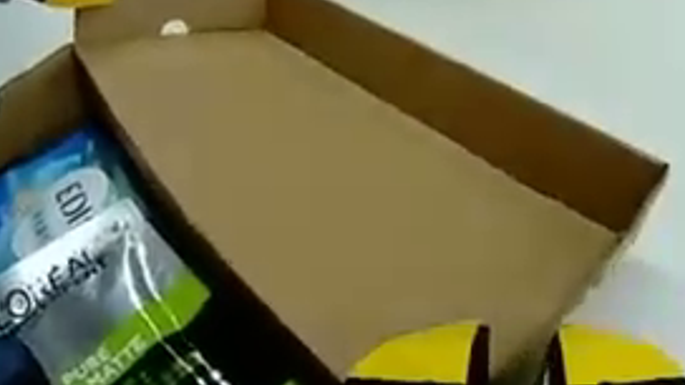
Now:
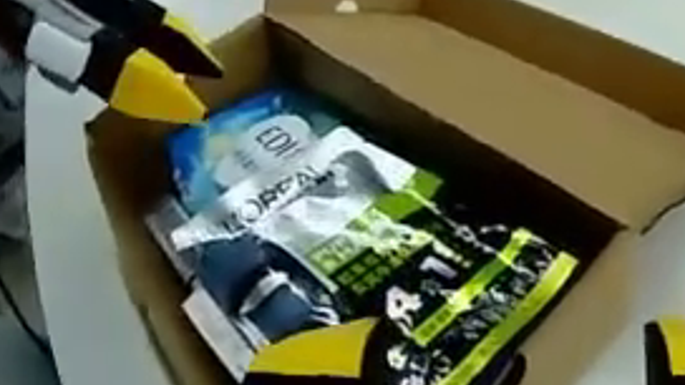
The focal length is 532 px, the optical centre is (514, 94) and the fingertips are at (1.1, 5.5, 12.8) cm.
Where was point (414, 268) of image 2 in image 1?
out of view
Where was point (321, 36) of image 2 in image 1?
[116, 76]
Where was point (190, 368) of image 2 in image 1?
out of view
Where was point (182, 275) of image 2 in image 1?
out of view
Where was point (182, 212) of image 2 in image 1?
out of view
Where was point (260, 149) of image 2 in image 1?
[57, 211]
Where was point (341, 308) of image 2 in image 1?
out of view
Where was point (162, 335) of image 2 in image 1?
out of view
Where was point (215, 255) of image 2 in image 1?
out of view
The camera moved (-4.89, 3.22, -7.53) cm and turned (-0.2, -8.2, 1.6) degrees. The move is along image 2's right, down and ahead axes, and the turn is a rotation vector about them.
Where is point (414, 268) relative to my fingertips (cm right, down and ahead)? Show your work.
Same point in image 1: out of view, so can't triangulate
Estimated depth ≈ 20.5 cm
Right of the camera ≈ -4.0 cm
Down from the camera ≈ 7.1 cm
From the fingertips = (right, down, depth) − fingertips = (-4.0, 7.1, 20.5) − (1.1, 5.5, 12.8) = (-5.1, 1.6, 7.7) cm
Between the fingers? no
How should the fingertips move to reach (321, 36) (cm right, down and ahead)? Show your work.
Same point in image 1: (116, 76)
Lens distortion: too large to triangulate
Estimated depth ≈ 31.9 cm
Right of the camera ≈ -12.2 cm
Down from the camera ≈ -3.7 cm
From the fingertips = (right, down, depth) − fingertips = (-12.2, -3.7, 31.9) − (1.1, 5.5, 12.8) = (-13.3, -9.2, 19.1) cm
Between the fingers? no
